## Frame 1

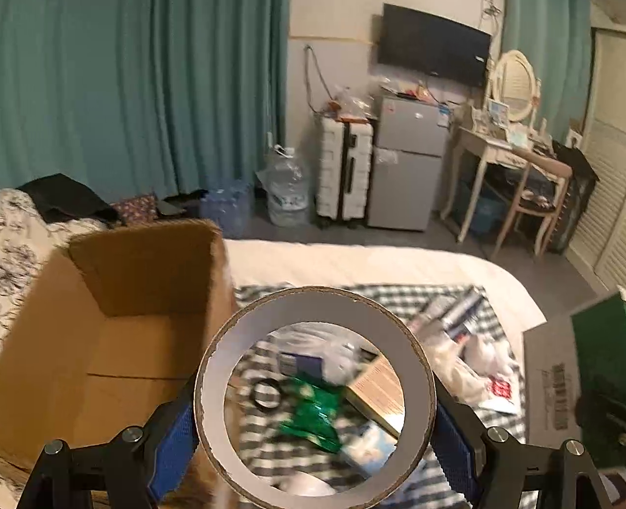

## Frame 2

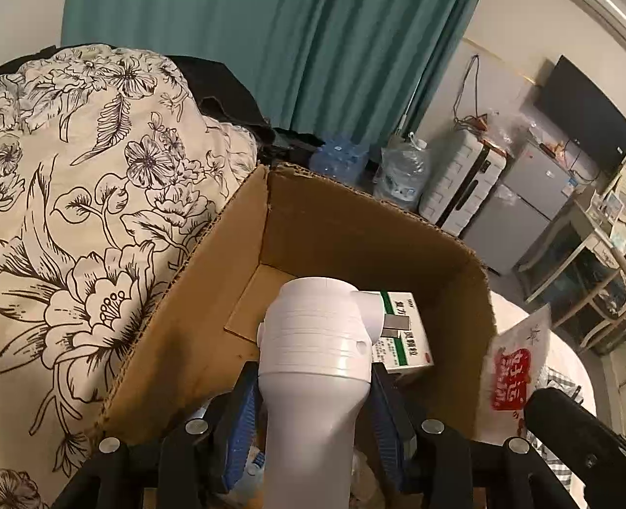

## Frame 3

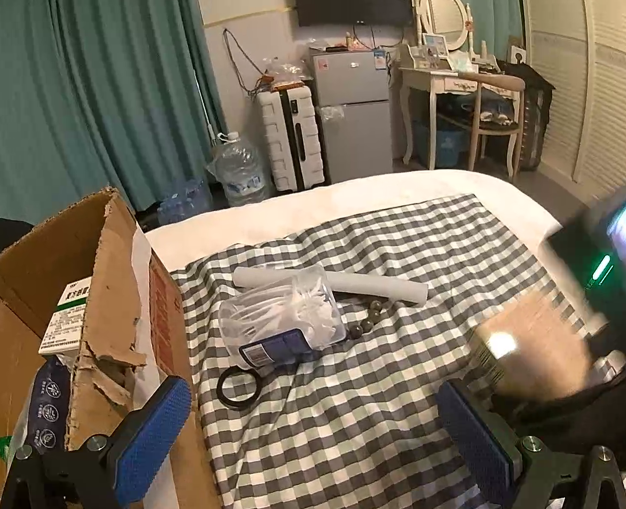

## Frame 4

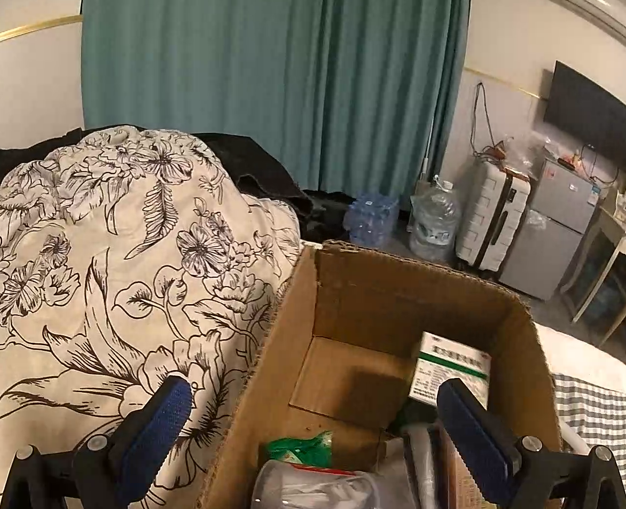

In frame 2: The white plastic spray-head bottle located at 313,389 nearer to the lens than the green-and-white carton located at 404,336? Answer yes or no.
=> yes
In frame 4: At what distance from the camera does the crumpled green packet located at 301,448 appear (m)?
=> ~0.20 metres
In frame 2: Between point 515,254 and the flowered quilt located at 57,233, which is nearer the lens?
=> the flowered quilt located at 57,233
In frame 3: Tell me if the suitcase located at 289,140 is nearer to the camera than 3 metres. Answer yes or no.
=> yes
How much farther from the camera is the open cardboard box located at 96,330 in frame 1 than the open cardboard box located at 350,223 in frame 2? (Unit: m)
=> 0.04 metres
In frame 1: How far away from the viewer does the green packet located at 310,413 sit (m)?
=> ~0.26 metres
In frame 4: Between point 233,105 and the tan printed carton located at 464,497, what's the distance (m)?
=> ~1.49 metres
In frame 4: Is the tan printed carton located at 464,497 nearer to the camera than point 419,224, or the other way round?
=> the tan printed carton located at 464,497
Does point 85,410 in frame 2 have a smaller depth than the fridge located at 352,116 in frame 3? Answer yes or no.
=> yes
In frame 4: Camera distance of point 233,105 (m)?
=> ~1.26 metres
